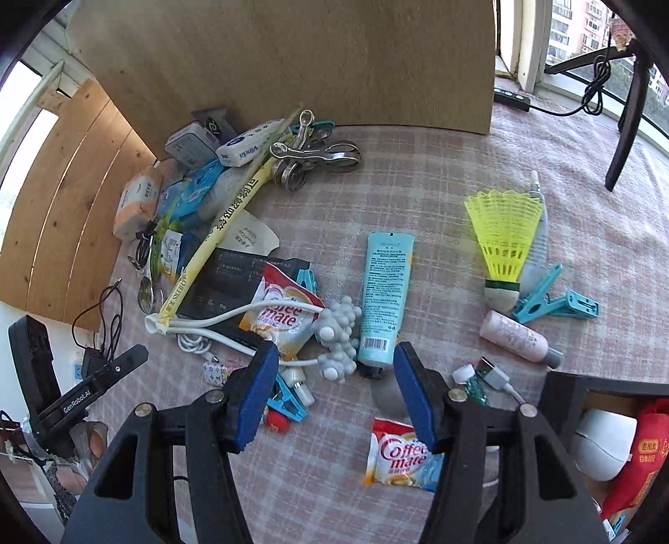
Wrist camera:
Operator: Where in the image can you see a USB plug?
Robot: (493, 374)
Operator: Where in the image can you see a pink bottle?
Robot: (514, 334)
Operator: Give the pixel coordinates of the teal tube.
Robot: (384, 293)
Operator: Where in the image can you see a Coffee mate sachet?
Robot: (278, 322)
